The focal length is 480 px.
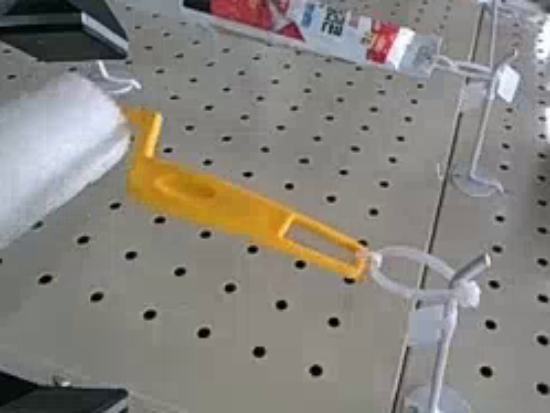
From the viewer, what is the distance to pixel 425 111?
0.392m

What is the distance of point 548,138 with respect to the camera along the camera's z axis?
1.217 feet

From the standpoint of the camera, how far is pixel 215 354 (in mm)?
235

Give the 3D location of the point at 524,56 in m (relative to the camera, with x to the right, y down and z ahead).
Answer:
(0.269, -0.163, 0.485)

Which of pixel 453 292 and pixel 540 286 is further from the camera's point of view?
pixel 540 286

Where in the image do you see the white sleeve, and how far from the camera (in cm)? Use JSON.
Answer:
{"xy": [34, 175], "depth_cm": 18.3}

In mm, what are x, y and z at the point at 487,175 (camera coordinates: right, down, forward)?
(156, -23, 334)

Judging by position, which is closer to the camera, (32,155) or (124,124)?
(32,155)

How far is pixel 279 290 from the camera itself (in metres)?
0.261

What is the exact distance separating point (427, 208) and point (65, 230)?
0.217 meters

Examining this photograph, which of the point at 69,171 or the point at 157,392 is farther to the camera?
the point at 157,392

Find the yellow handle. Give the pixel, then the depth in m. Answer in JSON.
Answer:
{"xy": [233, 208], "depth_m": 0.173}

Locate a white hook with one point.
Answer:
(431, 290)

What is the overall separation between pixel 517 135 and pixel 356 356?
252mm

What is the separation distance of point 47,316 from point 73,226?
59 millimetres

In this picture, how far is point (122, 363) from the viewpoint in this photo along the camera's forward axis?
0.232 metres

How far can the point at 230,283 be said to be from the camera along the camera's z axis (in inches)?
10.41

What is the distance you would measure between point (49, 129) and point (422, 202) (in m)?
0.218

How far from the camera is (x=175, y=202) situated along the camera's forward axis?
17.7cm

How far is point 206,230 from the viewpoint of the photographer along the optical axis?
0.291 m
